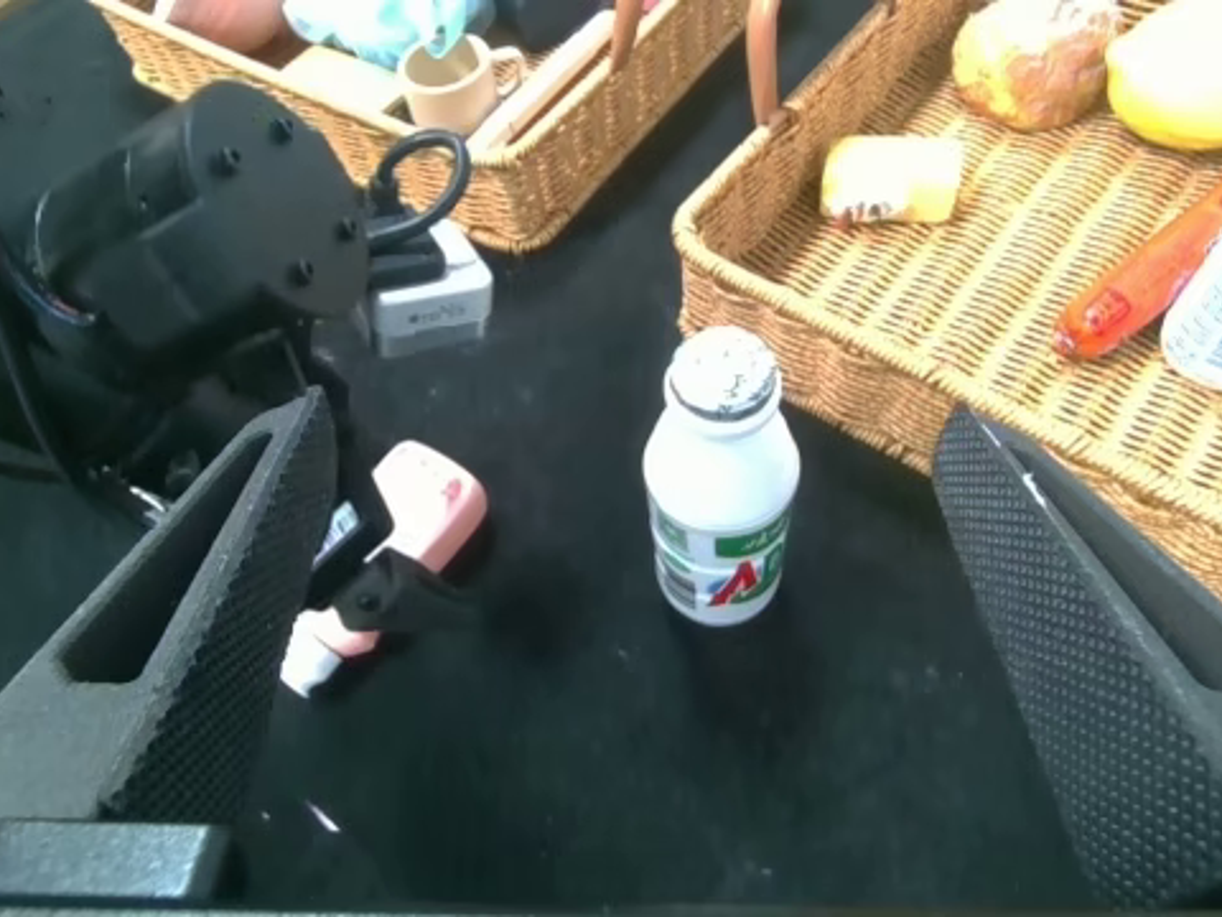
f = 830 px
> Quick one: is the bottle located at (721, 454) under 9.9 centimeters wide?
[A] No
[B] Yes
[B]
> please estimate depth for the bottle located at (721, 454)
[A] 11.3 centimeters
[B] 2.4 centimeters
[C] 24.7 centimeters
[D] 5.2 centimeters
[C]
